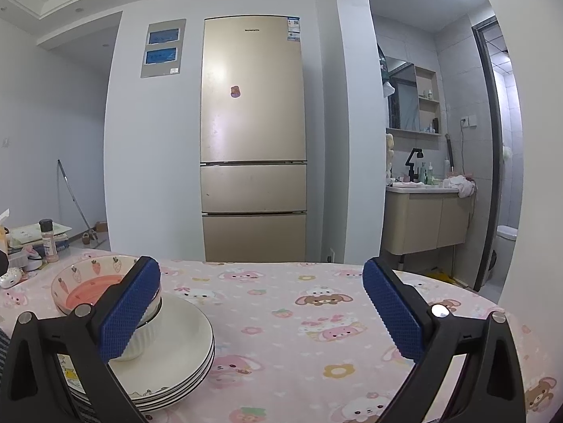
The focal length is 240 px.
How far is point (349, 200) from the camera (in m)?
1.259
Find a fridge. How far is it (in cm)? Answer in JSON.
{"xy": [252, 88], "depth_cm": 111.5}
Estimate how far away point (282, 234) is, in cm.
118.1
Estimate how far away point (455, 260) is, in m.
1.526
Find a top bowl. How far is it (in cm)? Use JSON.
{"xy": [82, 282], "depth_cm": 20.8}
